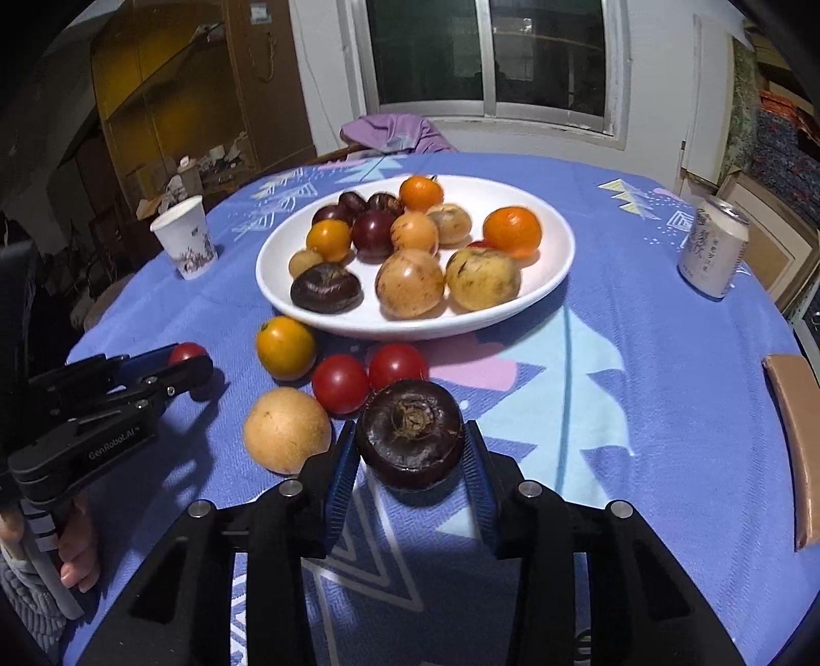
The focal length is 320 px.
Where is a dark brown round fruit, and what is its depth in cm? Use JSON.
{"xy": [410, 440], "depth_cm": 10.8}
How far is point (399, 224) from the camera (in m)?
0.219
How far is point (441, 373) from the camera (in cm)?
17.9
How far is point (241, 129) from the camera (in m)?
1.068
